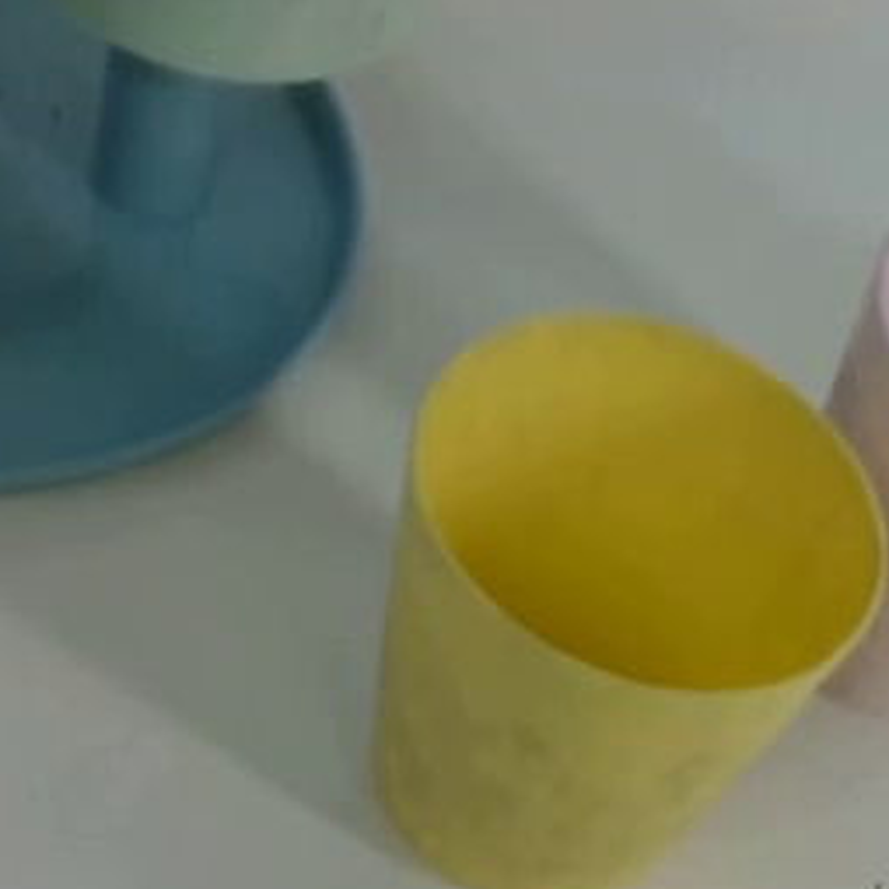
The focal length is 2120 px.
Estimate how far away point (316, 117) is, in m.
0.47
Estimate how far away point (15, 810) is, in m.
0.36
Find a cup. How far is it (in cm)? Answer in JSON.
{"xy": [645, 558], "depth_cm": 37.9}
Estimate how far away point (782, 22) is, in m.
0.55
